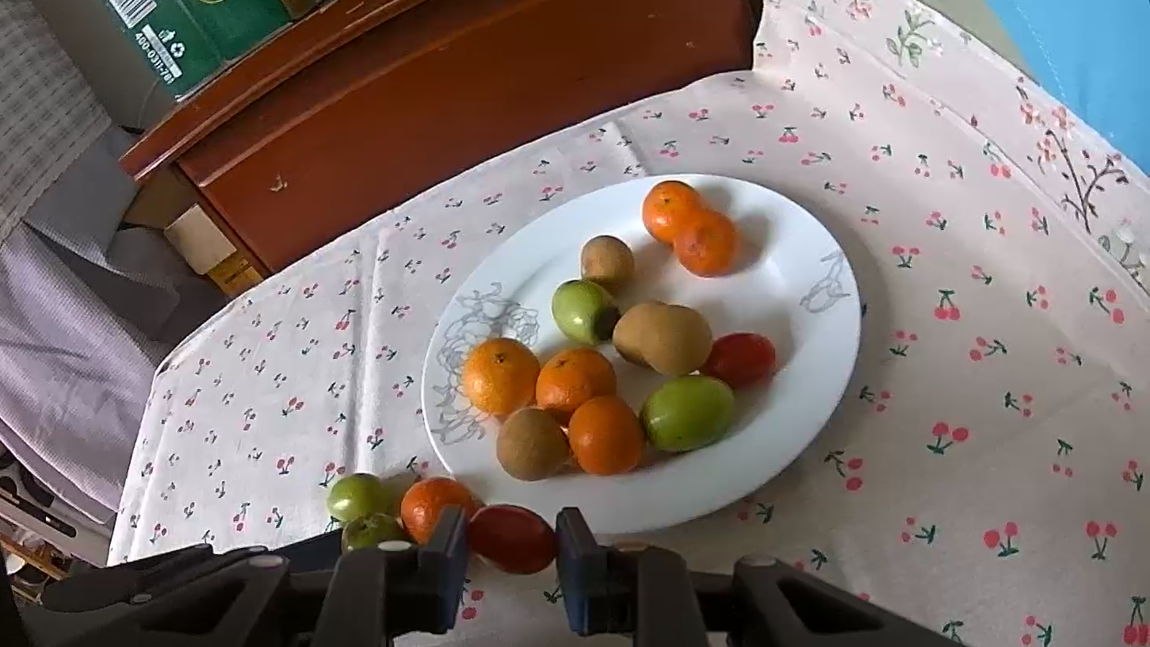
comparing the plate @ <791, 290> and the orange @ <605, 434>, the one that's actually smaller is the orange.
The horizontal direction the plate @ <791, 290> must move in the image to reach the orange @ <605, 434> is left.
To get the red tomato @ <743, 358> to the position of the plate @ <791, 290>, move it in camera terms 1.4 in right, 1.2 in up and 0.9 in forward.
For the green fruit @ <689, 411> versus the plate @ <791, 290> in the camera frame, the vertical direction is down.
Vertical direction of the orange @ <605, 434> from the plate @ <791, 290> in the frame: down
